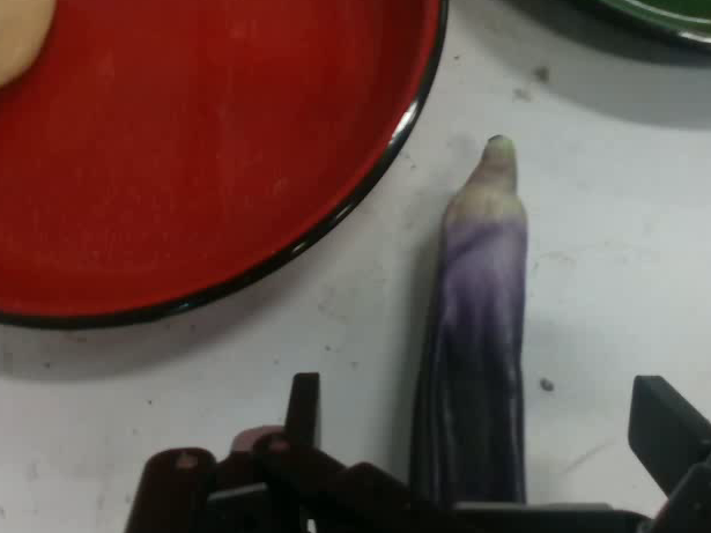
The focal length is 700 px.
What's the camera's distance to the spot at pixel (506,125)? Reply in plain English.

26.0cm or so.

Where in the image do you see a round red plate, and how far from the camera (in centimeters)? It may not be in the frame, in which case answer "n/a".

(333,223), 22.0cm

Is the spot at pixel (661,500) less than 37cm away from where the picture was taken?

Yes

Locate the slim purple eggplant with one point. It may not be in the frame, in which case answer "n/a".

(481,327)

